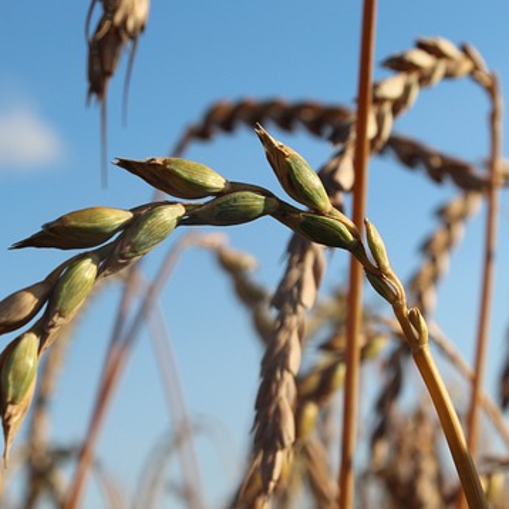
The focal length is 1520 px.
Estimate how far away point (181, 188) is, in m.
0.195
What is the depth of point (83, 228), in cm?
19.2
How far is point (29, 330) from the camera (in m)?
0.188
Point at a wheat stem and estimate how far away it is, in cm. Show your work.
Location: (489, 255)
Edges: (472, 454), (498, 78)
Size in the image = sqrt((498 - 472)**2 + (454 - 78)**2) = 377 px
Actual size ~ 8.1 cm
Depth = focal length * actual size / size in the image = 1520 * 8.1 / 377 = 32.7 cm
